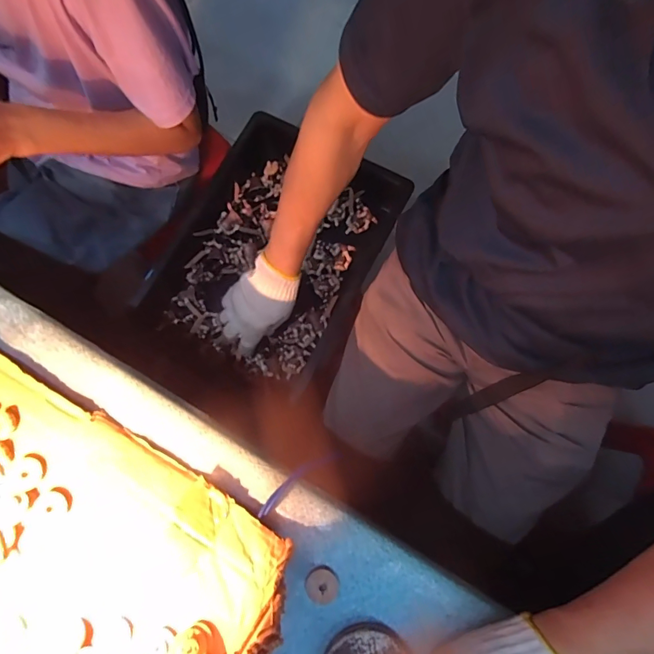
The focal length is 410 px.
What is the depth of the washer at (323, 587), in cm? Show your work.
Endpoints: (322, 565), (322, 604)
Real size ~ 3.5 cm
Size in the image = 604 - 565 = 39 px
Depth = focal length * real size / size in the image = 410 * 3.5 / 39 = 36.8 cm
